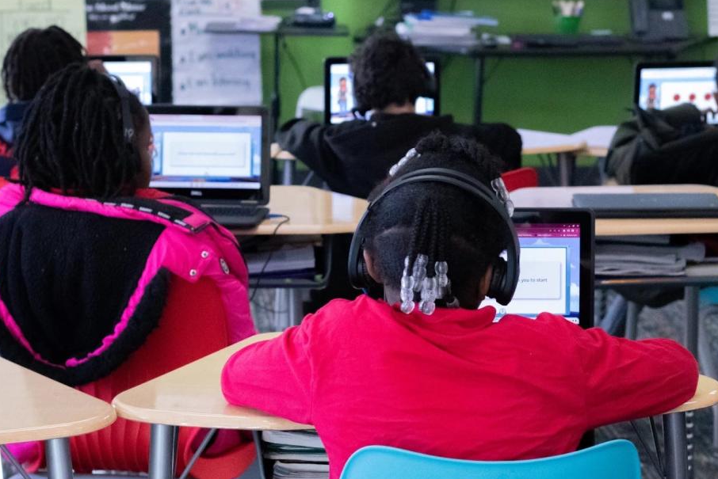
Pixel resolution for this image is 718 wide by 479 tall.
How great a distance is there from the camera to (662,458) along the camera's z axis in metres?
2.03

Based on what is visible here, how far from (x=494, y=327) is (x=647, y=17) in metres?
5.21

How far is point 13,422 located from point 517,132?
2.41 metres

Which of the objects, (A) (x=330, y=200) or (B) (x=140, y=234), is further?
(A) (x=330, y=200)

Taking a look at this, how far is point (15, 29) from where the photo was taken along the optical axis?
6566mm

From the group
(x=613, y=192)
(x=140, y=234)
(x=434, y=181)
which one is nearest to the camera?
(x=434, y=181)

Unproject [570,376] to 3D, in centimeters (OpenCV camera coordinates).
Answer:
(26, 17, 157)

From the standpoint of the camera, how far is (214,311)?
2333 millimetres

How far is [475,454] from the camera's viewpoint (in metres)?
1.53

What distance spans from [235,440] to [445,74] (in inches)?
182

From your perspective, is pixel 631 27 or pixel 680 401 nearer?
pixel 680 401

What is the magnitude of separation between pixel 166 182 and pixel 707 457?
1.63 metres

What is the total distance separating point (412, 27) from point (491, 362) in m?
4.84

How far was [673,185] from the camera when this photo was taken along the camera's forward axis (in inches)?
144

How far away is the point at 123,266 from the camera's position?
2.24 meters

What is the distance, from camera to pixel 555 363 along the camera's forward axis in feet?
5.12

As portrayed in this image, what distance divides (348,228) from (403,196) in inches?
60.6

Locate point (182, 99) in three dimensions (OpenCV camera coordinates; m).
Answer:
(-0.91, -0.73, 6.74)

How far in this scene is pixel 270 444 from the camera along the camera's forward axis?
80.8 inches

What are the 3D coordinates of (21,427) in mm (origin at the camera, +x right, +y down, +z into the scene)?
(-451, 252, 1735)

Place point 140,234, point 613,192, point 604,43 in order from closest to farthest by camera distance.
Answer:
1. point 140,234
2. point 613,192
3. point 604,43

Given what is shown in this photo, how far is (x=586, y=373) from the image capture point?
1.60 meters

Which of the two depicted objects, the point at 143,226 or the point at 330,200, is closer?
the point at 143,226
